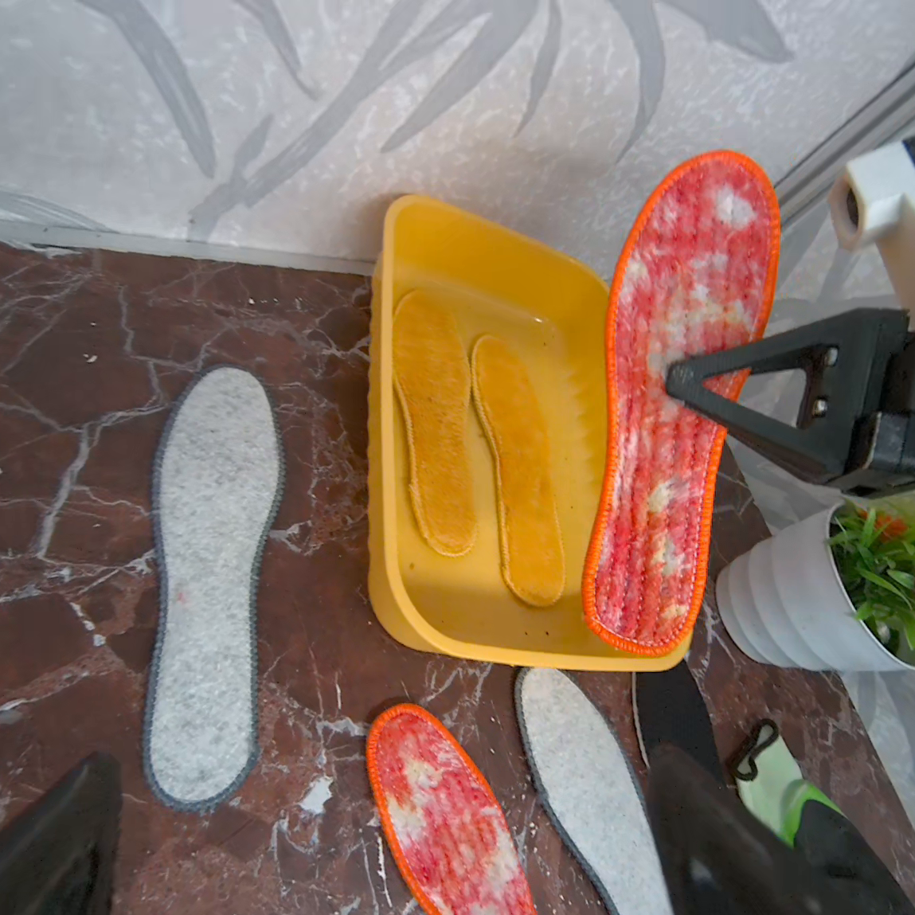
Prompt: Can you confirm the raised insole at (669, 512) lies to the right of the end effector? Yes or no?
Response: Yes

Prompt: Determine if the end effector, advanced 7 cm along its pointing direction, would still be short of the raised insole at (669, 512). Yes or no?
Response: Yes

